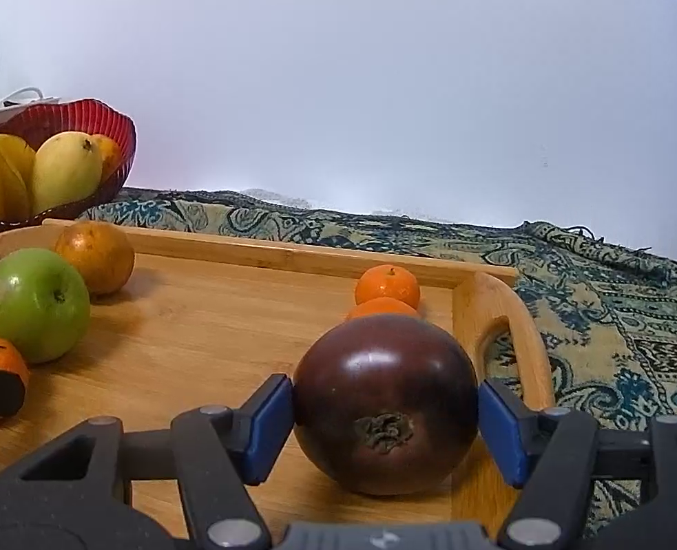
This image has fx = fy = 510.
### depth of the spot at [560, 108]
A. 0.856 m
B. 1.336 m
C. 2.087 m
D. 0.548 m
D

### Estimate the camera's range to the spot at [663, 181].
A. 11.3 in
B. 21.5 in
B

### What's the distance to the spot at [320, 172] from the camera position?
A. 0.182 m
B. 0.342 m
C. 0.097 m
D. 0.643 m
D

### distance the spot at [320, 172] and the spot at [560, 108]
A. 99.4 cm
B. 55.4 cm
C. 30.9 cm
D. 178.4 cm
C

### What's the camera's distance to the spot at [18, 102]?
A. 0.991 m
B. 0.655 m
B

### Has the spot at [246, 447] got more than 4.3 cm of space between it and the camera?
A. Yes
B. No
A

